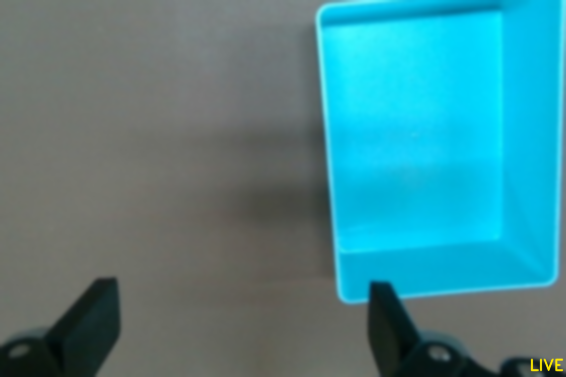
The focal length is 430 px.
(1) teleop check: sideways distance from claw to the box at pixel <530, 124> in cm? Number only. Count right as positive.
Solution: +29.7
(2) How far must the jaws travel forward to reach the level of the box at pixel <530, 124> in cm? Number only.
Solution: 31.0
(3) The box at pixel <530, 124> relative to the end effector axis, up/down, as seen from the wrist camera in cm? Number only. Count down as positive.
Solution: -3.9
